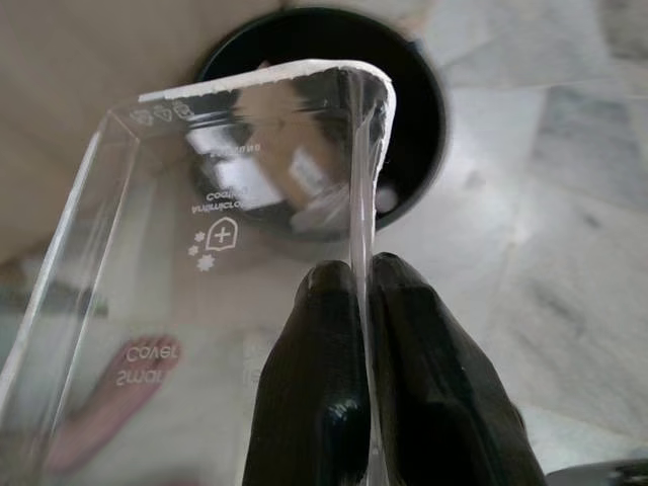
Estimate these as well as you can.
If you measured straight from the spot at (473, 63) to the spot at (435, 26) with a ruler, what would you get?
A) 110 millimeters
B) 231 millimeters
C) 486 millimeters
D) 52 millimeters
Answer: A
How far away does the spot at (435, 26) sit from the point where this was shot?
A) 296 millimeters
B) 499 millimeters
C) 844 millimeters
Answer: C
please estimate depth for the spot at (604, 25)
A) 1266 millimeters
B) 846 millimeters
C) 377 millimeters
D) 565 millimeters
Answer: B
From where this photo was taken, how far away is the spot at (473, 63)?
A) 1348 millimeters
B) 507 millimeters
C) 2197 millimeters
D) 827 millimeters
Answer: D
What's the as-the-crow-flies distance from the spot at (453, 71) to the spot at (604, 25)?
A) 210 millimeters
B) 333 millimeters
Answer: B
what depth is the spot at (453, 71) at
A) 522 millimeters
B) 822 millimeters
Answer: B
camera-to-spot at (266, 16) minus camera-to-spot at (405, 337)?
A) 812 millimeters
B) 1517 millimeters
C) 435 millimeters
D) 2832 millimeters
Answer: C
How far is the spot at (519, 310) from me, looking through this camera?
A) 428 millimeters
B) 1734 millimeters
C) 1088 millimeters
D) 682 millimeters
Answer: D
